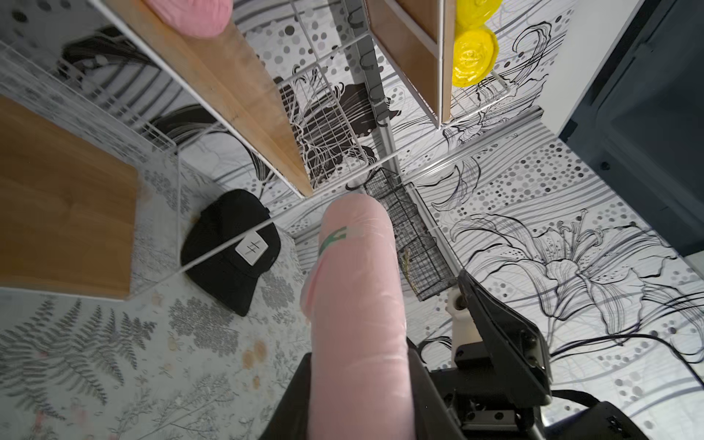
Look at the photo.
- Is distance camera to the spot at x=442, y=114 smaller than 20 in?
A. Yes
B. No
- A
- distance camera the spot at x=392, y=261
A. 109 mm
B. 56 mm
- A
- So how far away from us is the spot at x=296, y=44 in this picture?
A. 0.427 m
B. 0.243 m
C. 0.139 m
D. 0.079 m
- A
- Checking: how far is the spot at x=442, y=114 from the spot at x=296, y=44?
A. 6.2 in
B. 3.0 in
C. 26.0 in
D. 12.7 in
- D
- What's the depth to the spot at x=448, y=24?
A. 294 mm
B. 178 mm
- B
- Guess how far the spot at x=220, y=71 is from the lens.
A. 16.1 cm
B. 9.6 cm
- A
